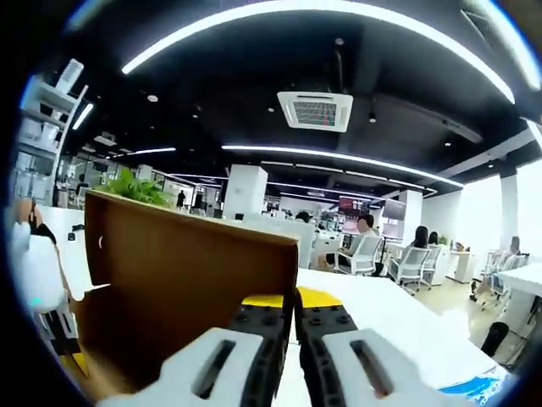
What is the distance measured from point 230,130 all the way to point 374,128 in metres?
2.721

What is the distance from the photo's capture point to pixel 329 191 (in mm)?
4760

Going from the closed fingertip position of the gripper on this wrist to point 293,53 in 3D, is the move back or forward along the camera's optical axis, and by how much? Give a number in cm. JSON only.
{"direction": "forward", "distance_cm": 134.2}

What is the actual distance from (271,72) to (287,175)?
324.1 cm

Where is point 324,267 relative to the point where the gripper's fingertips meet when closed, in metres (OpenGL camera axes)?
(0.623, -0.889, -2.463)

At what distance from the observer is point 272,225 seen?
1078 mm

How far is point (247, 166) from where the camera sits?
197.76 inches

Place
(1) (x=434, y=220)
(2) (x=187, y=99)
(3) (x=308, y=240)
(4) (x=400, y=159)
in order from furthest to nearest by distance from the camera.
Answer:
(1) (x=434, y=220) > (4) (x=400, y=159) > (2) (x=187, y=99) > (3) (x=308, y=240)

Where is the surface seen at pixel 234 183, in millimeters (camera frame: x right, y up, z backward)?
(-1422, 647, -5002)

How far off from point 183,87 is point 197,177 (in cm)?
314.6

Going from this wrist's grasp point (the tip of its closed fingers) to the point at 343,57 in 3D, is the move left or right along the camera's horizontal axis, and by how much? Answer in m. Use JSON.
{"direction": "right", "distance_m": 0.662}

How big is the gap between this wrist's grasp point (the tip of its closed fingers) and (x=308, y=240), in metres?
0.895

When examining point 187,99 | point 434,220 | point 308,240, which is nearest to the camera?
point 308,240

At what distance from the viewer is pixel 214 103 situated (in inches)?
97.38

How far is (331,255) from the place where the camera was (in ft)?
7.886

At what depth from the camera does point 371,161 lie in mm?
3606

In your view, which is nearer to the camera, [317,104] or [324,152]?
[317,104]

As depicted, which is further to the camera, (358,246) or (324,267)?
(324,267)

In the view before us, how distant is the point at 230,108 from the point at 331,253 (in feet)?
9.421

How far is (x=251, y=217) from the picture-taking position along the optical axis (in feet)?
3.658

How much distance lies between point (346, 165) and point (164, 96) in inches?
166.63

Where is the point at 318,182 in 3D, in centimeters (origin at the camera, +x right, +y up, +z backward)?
(93.9, 63.4, -479.0)

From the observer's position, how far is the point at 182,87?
2.006 metres

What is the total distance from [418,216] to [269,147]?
4.565 m

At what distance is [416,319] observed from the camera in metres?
0.351

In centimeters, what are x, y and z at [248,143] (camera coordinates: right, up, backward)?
(-77.9, 139.0, -377.4)
